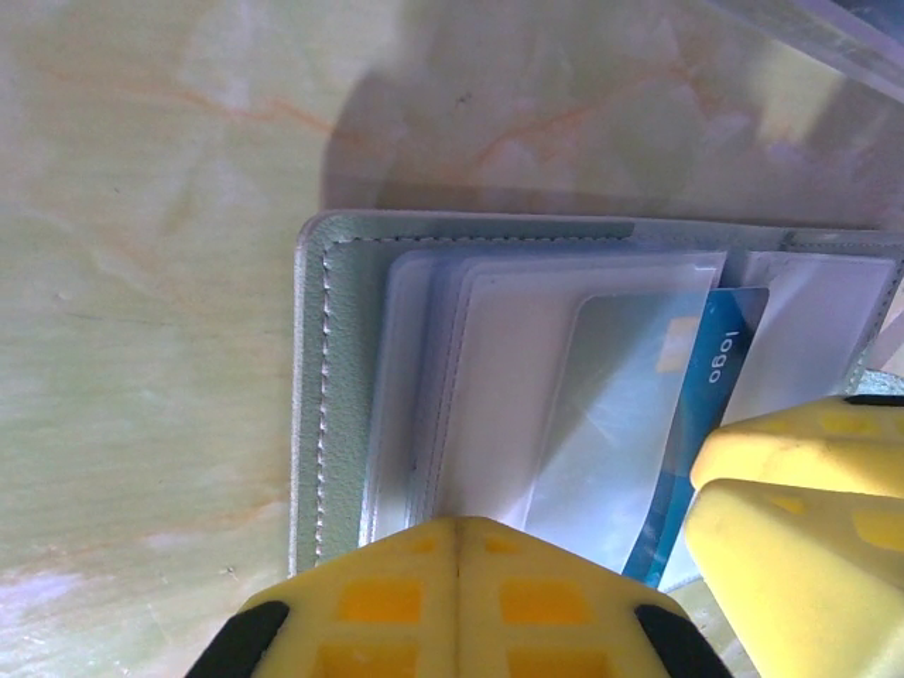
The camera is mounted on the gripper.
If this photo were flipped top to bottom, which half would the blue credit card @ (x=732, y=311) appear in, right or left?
right
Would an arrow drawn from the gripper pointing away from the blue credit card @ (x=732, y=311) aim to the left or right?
left
